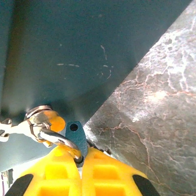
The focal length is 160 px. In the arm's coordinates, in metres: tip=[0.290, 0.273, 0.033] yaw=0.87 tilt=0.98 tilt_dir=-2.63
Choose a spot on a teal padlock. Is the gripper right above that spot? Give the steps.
Teal padlock: pixel (74, 132)
Going straight down, the gripper lands at: (104, 148)
Gap right in the picture ≈ -0.001 m
Gap up in the picture ≈ 0.016 m
Picture right, in the arm's axes = (cos(yaw), sin(yaw)) = (cos(0.87), sin(0.87)) = (0.645, 0.764)
Picture up, in the arm's axes = (-sin(yaw), cos(yaw)) = (-0.764, 0.645)
Move = gap right × picture right + gap up × picture up = -0.001 × (0.645, 0.764) + 0.016 × (-0.764, 0.645) = (-0.013, 0.010) m
Goal = tip + move = (0.290, 0.273) + (-0.013, 0.010) = (0.277, 0.283) m
Distance to move = √((-0.013)² + 0.010²) = 0.016 m
Lined up (within 0.02 m)? 0.016 < 0.02, so yes
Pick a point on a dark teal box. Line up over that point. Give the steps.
Dark teal box: pixel (52, 49)
Going straight down, the gripper lands at: (104, 148)
Gap right in the picture ≈ 0.020 m, ignoring height (the point only appears left of the landing spot because of the viewpoint)
Gap up in the picture ≈ 0.056 m
Picture right, in the arm's axes = (cos(yaw), sin(yaw)) = (cos(0.87), sin(0.87)) = (0.645, 0.764)
Picture up, in the arm's axes = (-sin(yaw), cos(yaw)) = (-0.764, 0.645)
Move = gap right × picture right + gap up × picture up = 0.020 × (0.645, 0.764) + 0.056 × (-0.764, 0.645) = (-0.030, 0.051) m
Goal = tip + move = (0.290, 0.273) + (-0.030, 0.051) = (0.260, 0.324) m
Distance to move = √((-0.030)² + 0.051²) = 0.059 m
Lined up before moving (within 0.02 m)? 0.059 ≥ 0.02, so no
